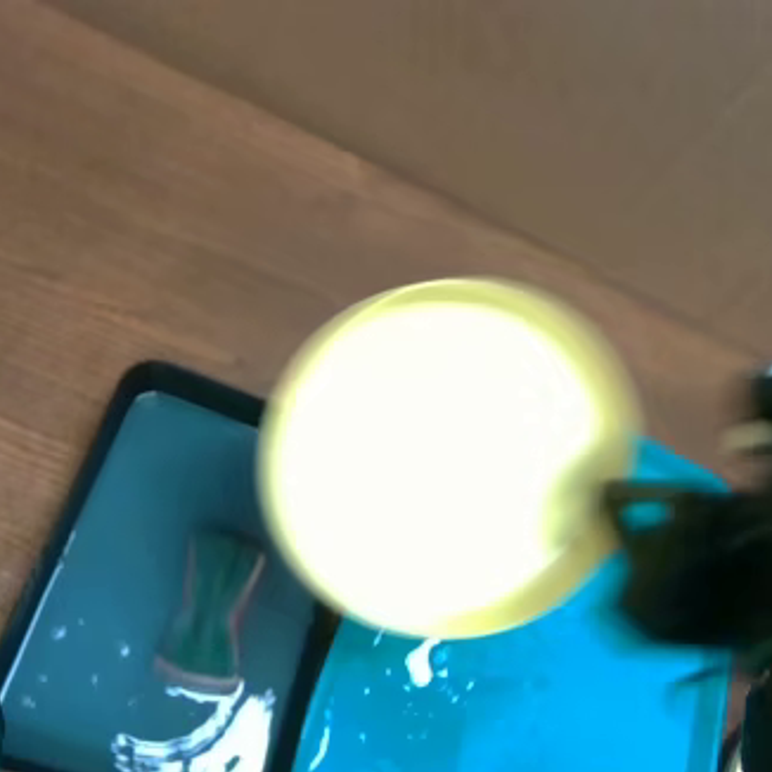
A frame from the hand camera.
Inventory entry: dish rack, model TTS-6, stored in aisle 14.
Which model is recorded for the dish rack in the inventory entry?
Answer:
The recorded model is TTS-6.
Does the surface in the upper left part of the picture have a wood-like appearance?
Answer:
Yes, it does.
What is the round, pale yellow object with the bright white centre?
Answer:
It appears to be a plate, blurred and brightly lit.
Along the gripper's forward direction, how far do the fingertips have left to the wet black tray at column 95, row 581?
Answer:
about 33.3cm
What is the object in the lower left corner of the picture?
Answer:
It is a dark tray holding liquid and a green item.
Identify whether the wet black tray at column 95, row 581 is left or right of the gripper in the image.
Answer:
left
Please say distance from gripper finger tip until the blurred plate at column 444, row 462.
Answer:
about 31.4cm
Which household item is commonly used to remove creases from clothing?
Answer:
A clothes iron
